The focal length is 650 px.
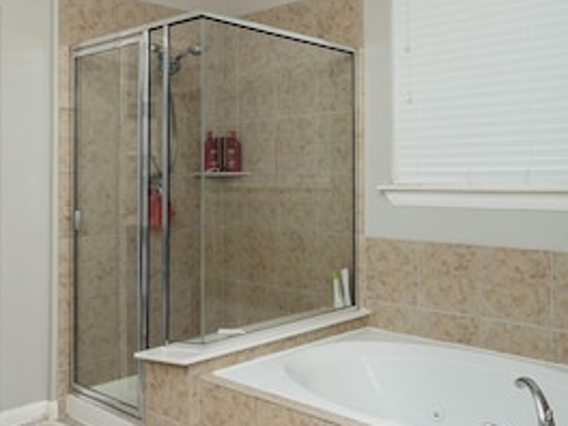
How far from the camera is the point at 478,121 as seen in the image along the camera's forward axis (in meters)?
2.74

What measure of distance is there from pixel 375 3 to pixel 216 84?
0.91m

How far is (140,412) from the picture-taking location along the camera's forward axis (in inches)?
116

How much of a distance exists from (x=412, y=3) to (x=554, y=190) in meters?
1.11

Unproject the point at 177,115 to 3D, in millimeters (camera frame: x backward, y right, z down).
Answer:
(-2867, -450, -429)

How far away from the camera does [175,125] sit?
113 inches

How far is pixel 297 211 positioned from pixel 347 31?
94 centimetres

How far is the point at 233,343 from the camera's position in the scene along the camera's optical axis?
2739 mm

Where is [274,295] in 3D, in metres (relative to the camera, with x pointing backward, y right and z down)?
(-3.07, -0.03, 0.38)

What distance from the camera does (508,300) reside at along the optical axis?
8.72 ft

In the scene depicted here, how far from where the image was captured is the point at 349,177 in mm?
3245

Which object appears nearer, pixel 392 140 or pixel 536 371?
pixel 536 371

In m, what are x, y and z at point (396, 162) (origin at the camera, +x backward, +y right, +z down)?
(-3.06, 0.55, -0.24)

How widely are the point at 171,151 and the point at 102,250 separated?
0.70 m

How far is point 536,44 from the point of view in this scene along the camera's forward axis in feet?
8.31

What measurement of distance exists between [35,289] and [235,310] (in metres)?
1.03

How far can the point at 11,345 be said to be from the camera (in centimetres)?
320

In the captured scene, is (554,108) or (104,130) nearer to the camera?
(554,108)

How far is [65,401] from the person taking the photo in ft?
10.9

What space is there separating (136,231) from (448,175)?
1.44m

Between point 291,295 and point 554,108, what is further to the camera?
point 291,295
